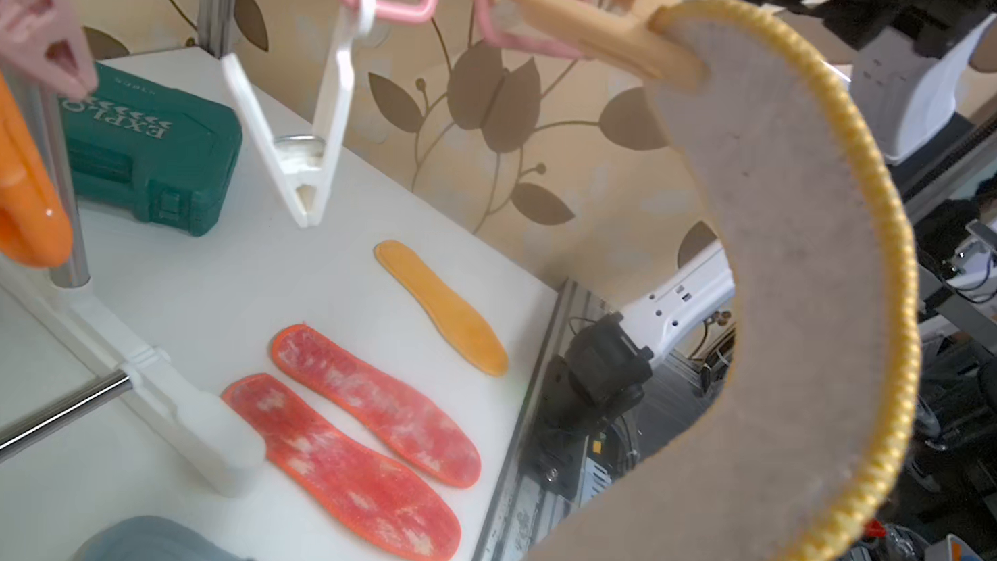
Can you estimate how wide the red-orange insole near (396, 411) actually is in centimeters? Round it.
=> roughly 6 cm
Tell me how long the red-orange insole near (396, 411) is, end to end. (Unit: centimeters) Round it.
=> roughly 24 cm
